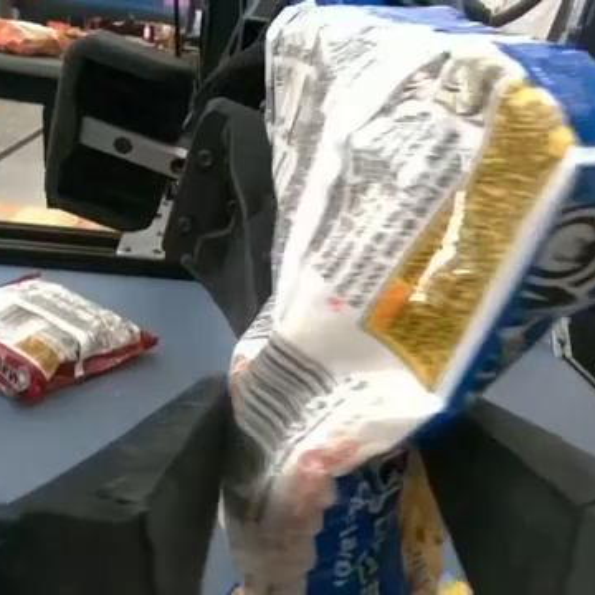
[request] In the image, which direction should the chicken packet @ [42, 339] be nudged to increase its distance from the blue-yellow Maruchan noodle packet @ [493, 164], right or left?
[reply] left
[request] After a 180-degree roll of the camera about its lens axis, is the chicken packet @ [42, 339] pictured to the right or left of the blue-yellow Maruchan noodle packet @ [493, 164]?
[reply] right
